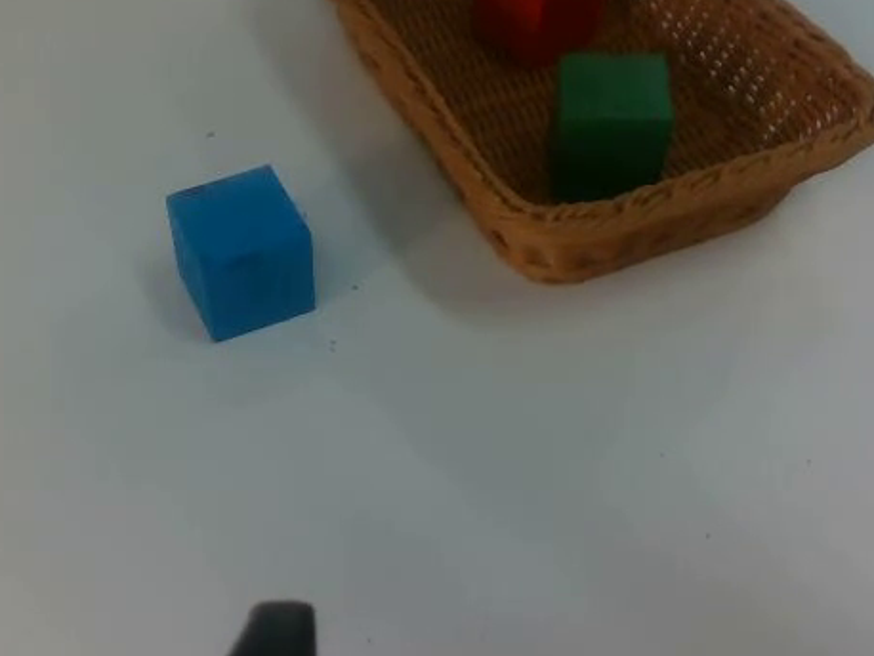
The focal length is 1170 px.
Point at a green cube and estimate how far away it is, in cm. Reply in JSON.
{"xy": [613, 126], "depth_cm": 52.1}
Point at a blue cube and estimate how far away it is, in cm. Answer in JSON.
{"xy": [245, 250], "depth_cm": 48.8}
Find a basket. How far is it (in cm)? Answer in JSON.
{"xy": [773, 103], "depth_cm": 56.9}
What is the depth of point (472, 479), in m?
0.472
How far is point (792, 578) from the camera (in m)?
0.440
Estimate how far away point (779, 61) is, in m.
0.565
